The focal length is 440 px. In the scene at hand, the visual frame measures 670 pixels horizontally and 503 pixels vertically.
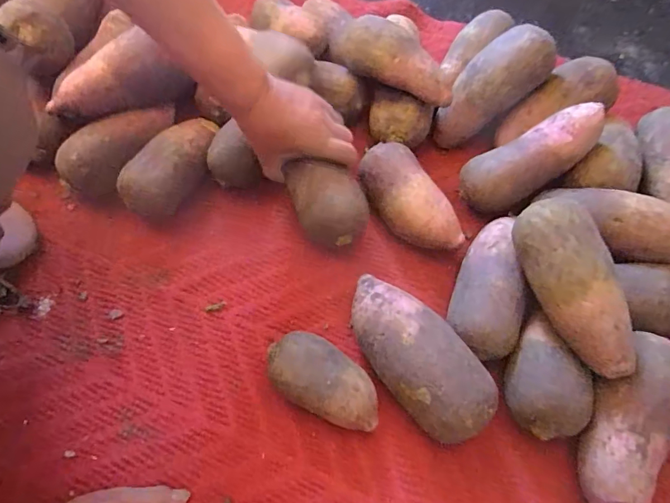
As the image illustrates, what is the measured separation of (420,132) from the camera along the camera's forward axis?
0.513 meters

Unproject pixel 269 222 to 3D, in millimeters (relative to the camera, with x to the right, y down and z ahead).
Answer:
(-77, -34, 509)

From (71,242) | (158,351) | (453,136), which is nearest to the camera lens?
(158,351)

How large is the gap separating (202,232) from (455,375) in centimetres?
31.7

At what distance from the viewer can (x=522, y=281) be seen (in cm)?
42.5

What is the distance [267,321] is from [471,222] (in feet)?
0.878

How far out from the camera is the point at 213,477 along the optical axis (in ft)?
1.322

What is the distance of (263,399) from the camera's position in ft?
1.423

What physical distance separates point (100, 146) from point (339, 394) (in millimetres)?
372

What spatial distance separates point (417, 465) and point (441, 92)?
1.275 ft

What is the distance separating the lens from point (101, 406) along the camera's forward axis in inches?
16.76

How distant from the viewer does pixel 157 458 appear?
0.406 m

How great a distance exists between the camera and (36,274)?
0.483 meters

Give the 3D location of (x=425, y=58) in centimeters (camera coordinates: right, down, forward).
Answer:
(10.1, -21.6, 48.9)

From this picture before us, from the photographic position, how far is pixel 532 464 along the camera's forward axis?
406 millimetres

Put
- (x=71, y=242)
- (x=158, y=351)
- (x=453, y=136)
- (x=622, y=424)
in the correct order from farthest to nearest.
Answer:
(x=453, y=136) > (x=71, y=242) > (x=158, y=351) > (x=622, y=424)

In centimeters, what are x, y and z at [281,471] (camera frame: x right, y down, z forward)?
(-5.0, 20.5, 40.7)

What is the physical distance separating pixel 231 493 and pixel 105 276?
0.877ft

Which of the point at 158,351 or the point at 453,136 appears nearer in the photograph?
the point at 158,351

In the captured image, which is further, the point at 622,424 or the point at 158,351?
the point at 158,351

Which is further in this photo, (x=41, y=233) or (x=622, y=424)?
(x=41, y=233)

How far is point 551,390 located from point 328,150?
0.302 meters

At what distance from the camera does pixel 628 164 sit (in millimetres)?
464
